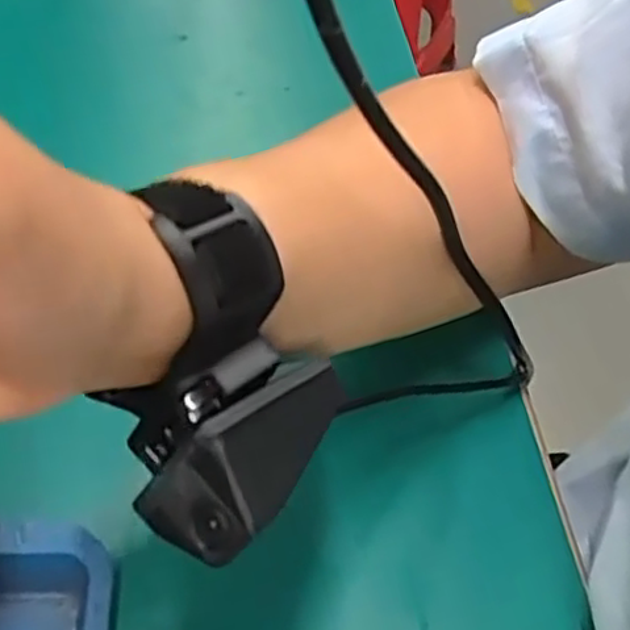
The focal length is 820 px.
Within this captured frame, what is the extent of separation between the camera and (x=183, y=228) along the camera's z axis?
0.202 meters

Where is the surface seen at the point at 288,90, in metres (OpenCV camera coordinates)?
(-0.016, -0.139, 0.494)

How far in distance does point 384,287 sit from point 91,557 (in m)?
0.135

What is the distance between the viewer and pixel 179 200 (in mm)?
213

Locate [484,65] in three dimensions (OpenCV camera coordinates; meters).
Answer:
(0.067, -0.099, 0.316)

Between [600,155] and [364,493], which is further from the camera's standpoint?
[364,493]

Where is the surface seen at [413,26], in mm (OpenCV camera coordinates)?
(190, -556, 1536)

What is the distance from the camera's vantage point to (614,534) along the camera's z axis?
0.284 meters

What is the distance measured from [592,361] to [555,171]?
0.436m

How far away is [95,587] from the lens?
28.0 cm

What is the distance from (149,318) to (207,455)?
3.6cm

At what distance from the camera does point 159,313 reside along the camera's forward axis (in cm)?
19.0

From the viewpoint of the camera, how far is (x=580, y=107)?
0.285 metres

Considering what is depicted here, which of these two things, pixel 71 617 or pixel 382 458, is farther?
pixel 382 458

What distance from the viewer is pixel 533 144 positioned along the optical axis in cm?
30.5

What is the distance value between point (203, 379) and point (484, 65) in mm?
181

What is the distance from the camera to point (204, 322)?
0.206 m

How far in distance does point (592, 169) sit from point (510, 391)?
111 mm

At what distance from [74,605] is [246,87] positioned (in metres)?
0.313

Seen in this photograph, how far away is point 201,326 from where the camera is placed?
207mm
